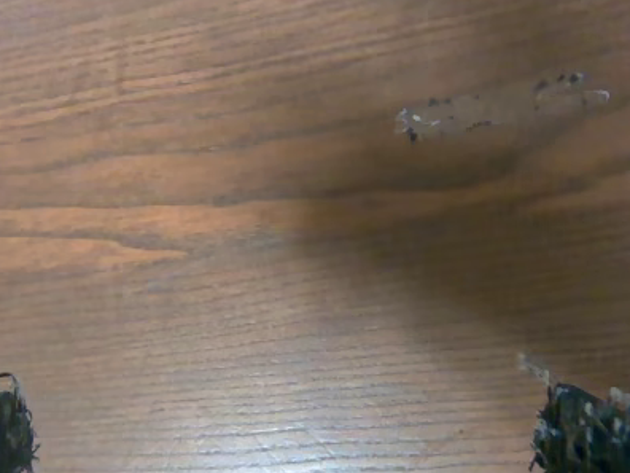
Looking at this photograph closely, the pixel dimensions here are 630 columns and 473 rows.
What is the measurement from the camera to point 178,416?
210mm

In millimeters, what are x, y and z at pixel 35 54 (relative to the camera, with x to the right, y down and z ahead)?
(-145, -95, 258)

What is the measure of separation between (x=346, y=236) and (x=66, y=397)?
14.2 cm

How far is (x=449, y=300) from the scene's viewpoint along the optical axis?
20.5cm

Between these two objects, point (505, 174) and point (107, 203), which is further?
point (107, 203)

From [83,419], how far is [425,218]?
0.555 ft

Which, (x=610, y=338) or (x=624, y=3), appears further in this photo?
(x=624, y=3)

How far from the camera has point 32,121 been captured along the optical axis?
250mm

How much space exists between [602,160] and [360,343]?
0.382ft

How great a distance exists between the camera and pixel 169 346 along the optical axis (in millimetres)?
216

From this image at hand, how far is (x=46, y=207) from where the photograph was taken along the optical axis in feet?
0.783

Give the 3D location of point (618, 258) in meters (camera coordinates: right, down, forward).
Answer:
(0.111, 0.008, 0.199)

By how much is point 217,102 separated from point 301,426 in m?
0.146

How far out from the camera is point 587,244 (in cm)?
20.2

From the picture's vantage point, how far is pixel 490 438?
7.58 inches

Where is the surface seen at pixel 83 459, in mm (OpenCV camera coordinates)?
(-100, 96, 211)

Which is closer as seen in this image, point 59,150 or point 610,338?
point 610,338

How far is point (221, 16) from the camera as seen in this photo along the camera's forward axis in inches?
9.69

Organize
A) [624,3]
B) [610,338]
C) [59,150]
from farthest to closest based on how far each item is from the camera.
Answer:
[59,150]
[624,3]
[610,338]

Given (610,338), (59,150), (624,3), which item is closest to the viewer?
(610,338)

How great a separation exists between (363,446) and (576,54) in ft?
0.581

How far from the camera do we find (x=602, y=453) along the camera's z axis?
0.077 m

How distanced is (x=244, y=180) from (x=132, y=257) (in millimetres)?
61
